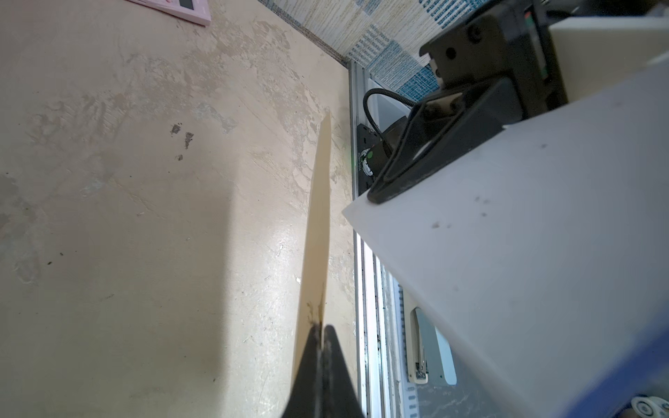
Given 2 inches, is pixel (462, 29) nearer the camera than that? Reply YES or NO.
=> NO
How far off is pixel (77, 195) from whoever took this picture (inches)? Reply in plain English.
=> Its depth is about 8.7 inches.
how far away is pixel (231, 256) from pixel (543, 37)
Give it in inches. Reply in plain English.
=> Straight line: 12.1 inches.
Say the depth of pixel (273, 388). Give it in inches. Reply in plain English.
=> The camera is 10.6 inches from pixel (273, 388).
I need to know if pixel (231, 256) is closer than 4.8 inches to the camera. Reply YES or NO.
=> NO
